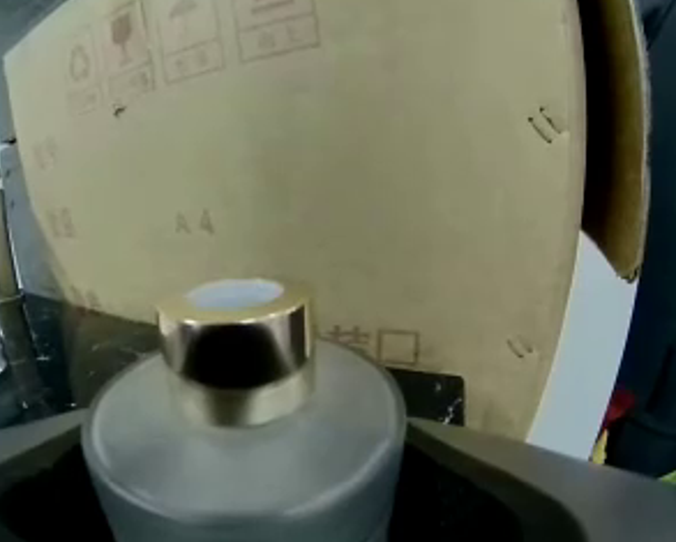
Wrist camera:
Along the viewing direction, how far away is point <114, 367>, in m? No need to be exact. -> It's roughly 0.20 m from the lens.
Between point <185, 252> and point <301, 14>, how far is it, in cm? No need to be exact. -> About 18 cm, straight-line.
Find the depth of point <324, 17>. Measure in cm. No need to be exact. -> Somewhere near 16 cm.
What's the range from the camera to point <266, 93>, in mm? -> Maybe 189 mm.
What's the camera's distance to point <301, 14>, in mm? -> It's about 166 mm away.
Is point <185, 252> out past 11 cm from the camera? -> yep
